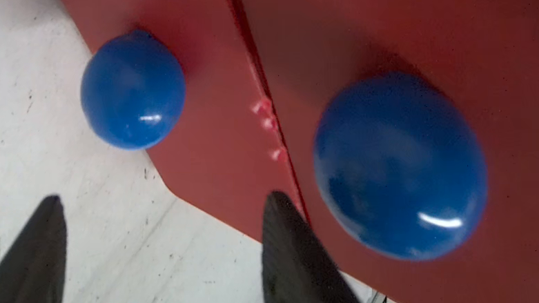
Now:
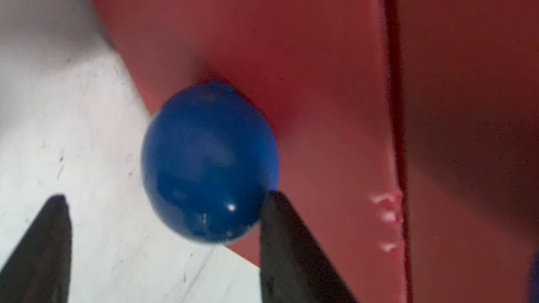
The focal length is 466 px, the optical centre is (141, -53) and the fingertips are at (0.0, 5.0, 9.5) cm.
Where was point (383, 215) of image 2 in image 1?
[263, 123]
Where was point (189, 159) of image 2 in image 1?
[116, 86]
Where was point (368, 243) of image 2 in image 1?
[262, 152]
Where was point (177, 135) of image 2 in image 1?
[106, 68]
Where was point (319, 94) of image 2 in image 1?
[212, 38]
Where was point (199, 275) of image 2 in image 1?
[161, 222]
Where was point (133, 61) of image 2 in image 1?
[79, 20]
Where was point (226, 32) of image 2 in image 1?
out of view
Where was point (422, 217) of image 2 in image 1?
[287, 121]
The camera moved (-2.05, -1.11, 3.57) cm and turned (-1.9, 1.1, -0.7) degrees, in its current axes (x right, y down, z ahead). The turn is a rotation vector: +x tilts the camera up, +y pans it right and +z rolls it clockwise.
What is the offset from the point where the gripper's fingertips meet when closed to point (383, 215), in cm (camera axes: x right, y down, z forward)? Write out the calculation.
In image 1: (263, 123)
Lens distortion: small
Corrected for the turn = (263, 123) rotated by (1.9, -1.1, 0.7) degrees = (250, 106)
Parallax in x = 250 - 383 = -133 px
Pixels from centre = 250 - 141 = 109 px
Depth = (focal length · move right - pixels from centre · move ahead) / parallax = (466 · (-2.05) - 109 · 3.57) / (-133) = (-955.3 - 389.13) / (-133) = -1344.43 / (-133) = 10.1 cm
Right of the camera ≈ 5.2 cm
Down from the camera ≈ 5.5 cm
From the fingertips = (right, down, depth) - fingertips = (5.2, 5.5, 10.1) - (0.0, 5.0, 9.5) = (5.2, 0.5, 0.6) cm
Would closing now pinch that exact spot? no
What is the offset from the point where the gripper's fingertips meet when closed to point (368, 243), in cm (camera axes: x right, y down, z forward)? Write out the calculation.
In image 1: (262, 152)
Lens distortion: small
Corrected for the turn = (262, 152) rotated by (1.9, -1.1, 0.7) degrees = (249, 134)
Parallax in x = 249 - 368 = -119 px
Pixels from centre = 249 - 141 = 108 px
Depth = (focal length · move right - pixels from centre · move ahead) / parallax = (466 · (-2.05) - 108 · 3.57) / (-119) = (-955.3 - 385.56) / (-119) = -1340.86 / (-119) = 11.3 cm
Right of the camera ≈ 5.5 cm
Down from the camera ≈ 6.7 cm
From the fingertips = (right, down, depth) - fingertips = (5.5, 6.7, 11.3) - (0.0, 5.0, 9.5) = (5.5, 1.7, 1.8) cm
Would closing now pinch that exact spot? no
